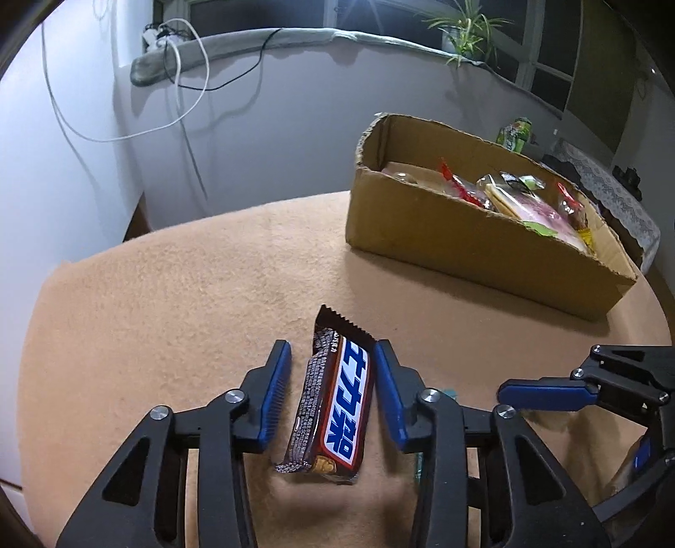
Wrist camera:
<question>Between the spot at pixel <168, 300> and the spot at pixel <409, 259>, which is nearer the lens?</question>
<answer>the spot at pixel <168, 300></answer>
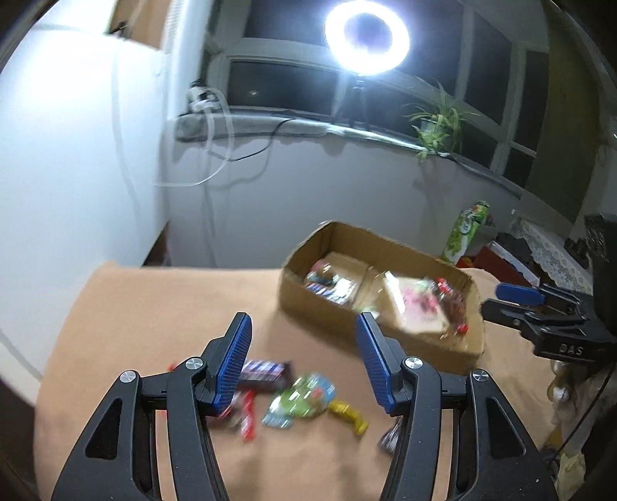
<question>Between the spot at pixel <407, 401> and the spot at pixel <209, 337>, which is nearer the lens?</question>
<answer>the spot at pixel <407, 401></answer>
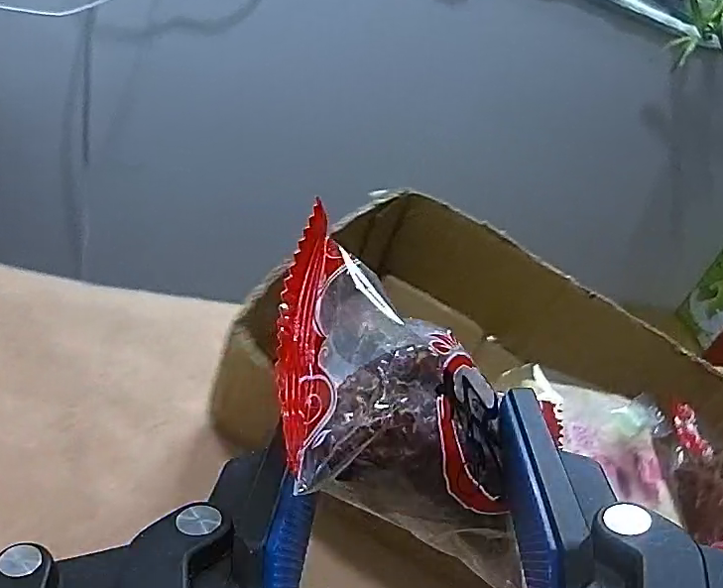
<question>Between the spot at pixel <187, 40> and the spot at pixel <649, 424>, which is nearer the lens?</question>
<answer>the spot at pixel <649, 424></answer>
